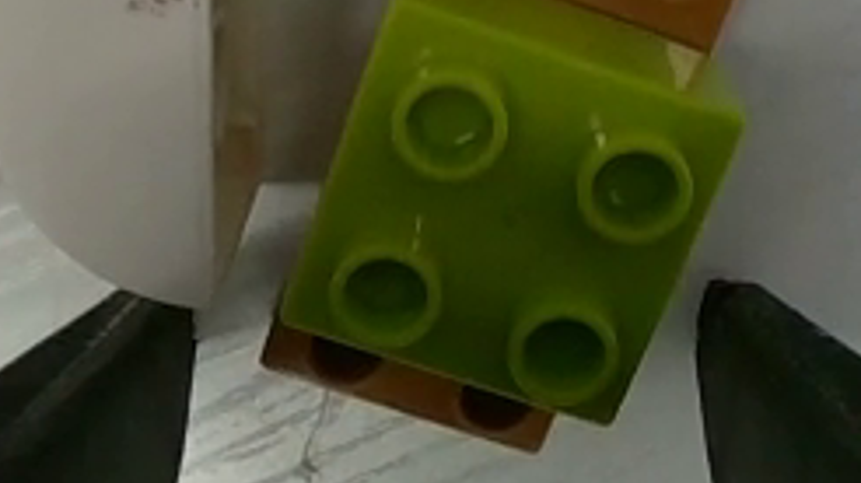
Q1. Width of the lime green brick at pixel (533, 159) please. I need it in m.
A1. 0.031 metres

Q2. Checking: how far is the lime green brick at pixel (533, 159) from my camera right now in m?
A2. 0.114 metres

